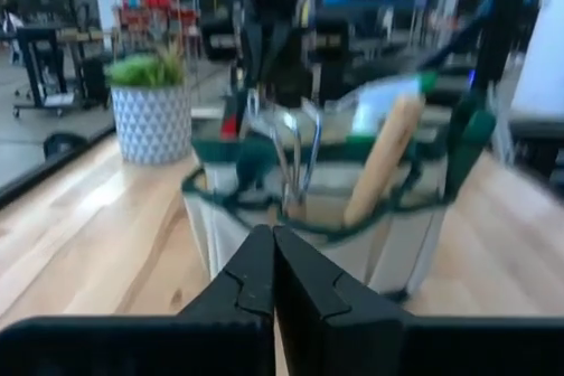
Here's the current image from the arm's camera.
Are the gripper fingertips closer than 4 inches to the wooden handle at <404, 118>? No.
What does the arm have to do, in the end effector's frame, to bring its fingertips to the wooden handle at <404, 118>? Right by 3.0 inches, up by 0.8 inches, forward by 3.6 inches.
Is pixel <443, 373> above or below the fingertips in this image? Below.
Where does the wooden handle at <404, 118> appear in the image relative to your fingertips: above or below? Above.
